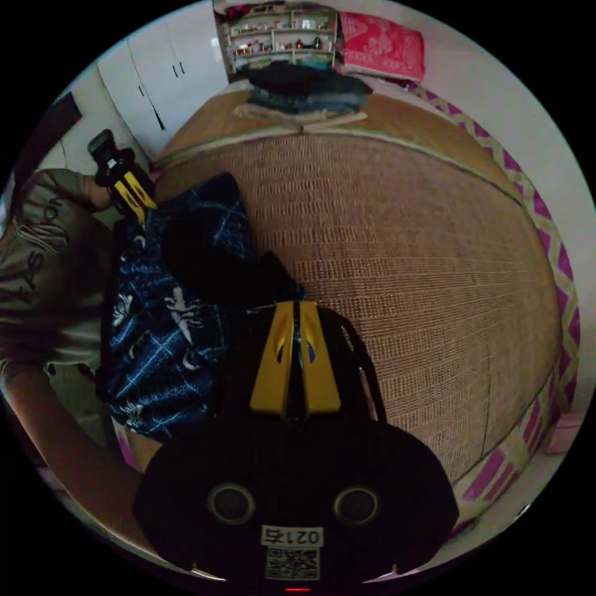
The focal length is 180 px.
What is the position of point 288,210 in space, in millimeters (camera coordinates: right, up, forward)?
(-24, 193, 337)

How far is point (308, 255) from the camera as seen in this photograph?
1.026 ft

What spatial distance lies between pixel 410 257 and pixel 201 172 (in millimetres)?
593

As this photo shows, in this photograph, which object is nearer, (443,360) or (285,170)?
(443,360)

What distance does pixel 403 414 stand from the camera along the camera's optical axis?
241 millimetres

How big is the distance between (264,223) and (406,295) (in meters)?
0.31

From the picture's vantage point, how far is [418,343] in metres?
0.28

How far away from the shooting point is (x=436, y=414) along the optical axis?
9.49 inches

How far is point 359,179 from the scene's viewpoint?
0.37 meters

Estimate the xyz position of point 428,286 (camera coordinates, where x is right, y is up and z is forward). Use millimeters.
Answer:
(263, 34, 305)

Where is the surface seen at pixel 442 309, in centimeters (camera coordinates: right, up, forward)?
(29.6, -1.3, 29.4)

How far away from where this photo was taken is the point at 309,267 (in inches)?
12.06

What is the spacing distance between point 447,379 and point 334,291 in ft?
0.96

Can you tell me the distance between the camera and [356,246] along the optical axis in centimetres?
31.9

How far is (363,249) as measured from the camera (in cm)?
31.8

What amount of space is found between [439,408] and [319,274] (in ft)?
1.17

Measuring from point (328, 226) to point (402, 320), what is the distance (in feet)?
0.75

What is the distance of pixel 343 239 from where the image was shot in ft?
1.06

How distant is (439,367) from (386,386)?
4.90 inches
